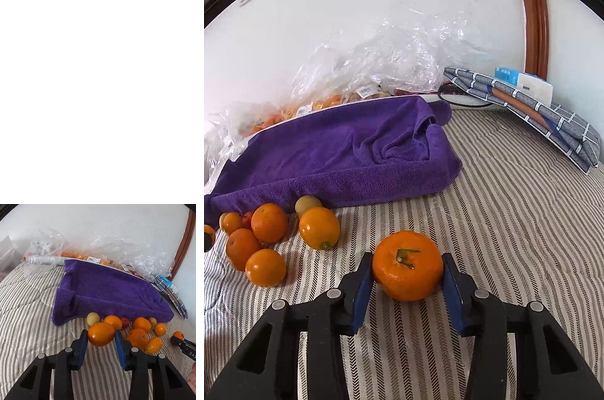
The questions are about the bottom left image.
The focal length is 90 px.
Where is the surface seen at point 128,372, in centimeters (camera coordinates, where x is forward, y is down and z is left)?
(10.7, 10.7, -4.7)

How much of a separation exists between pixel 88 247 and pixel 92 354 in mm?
437

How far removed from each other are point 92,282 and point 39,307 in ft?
0.543

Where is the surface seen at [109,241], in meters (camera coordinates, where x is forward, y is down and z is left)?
(0.393, -0.305, -0.056)

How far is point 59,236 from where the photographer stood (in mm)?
212

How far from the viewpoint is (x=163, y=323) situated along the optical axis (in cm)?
24.2

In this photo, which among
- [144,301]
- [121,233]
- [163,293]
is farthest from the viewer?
[163,293]

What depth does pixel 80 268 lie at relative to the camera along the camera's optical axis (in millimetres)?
279

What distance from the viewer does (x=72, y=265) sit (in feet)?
0.822

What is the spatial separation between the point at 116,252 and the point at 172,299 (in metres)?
0.386

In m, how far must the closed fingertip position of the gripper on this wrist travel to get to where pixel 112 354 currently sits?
0.044

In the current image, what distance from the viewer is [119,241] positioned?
0.396 meters

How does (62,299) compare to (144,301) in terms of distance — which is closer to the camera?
(62,299)

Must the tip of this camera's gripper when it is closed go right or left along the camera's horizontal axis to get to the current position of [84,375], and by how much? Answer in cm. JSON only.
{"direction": "left", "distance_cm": 2.3}

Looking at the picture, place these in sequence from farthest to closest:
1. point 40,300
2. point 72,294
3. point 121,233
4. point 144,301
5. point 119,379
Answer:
point 121,233
point 144,301
point 40,300
point 72,294
point 119,379

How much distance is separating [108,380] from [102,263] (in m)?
0.389

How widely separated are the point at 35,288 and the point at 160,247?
58.0 cm

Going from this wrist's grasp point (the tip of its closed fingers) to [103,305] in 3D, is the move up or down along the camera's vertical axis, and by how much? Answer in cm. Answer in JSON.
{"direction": "up", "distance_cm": 3.8}

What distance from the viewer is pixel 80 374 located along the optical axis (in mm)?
92

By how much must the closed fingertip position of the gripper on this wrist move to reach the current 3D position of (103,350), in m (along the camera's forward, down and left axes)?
(0.004, 0.031, -0.003)

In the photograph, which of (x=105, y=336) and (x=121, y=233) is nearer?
(x=105, y=336)

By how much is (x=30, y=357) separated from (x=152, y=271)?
0.530 m

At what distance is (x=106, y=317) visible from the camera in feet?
0.527

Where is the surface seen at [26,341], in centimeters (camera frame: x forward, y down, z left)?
(9.8, 5.7, 10.9)

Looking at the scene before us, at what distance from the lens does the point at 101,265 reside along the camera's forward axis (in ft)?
1.052

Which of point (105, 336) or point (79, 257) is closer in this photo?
point (105, 336)

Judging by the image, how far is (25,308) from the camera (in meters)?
0.139
